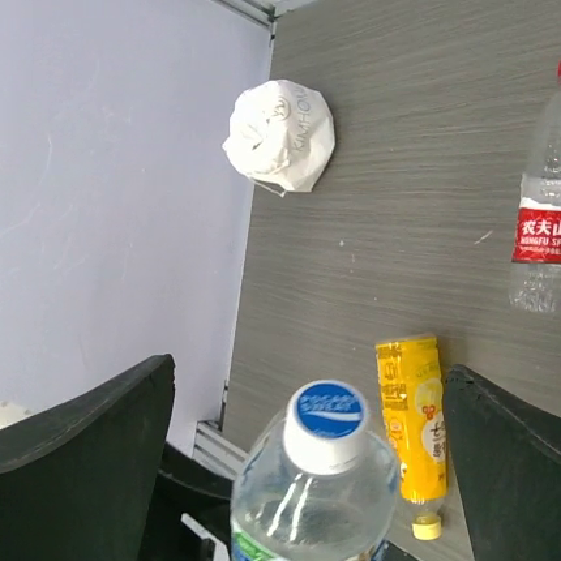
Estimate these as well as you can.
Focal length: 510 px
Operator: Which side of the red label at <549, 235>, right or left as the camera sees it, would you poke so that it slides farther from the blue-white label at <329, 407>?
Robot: left
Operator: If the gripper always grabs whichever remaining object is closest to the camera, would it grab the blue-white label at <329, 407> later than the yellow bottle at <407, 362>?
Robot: no
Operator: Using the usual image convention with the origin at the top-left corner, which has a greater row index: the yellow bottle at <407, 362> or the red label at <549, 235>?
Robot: the yellow bottle
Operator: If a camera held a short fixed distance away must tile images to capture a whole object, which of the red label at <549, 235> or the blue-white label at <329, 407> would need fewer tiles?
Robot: the blue-white label
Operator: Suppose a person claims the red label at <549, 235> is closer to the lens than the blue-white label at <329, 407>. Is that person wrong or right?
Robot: wrong
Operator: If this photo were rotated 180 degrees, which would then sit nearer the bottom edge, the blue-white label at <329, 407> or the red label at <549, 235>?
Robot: the red label
